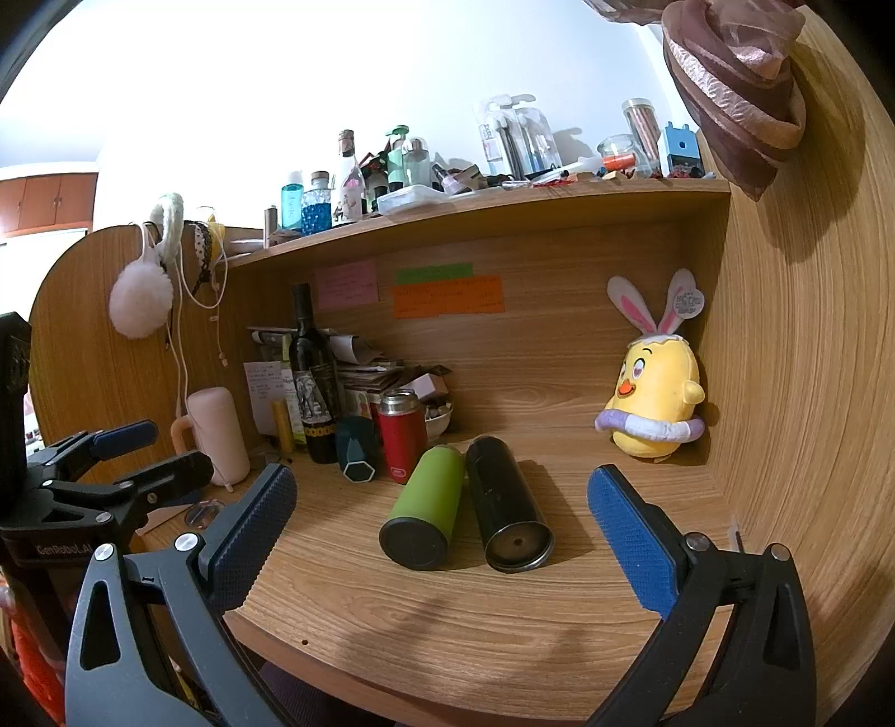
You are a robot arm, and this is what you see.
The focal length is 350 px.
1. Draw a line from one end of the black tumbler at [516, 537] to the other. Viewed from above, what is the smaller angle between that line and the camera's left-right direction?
around 85°
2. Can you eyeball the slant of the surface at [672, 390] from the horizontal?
around 66°
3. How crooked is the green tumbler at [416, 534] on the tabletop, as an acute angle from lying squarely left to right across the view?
around 81°
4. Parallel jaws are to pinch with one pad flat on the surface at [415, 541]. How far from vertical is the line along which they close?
around 88°
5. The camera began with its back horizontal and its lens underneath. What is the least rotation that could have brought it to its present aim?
around 79°
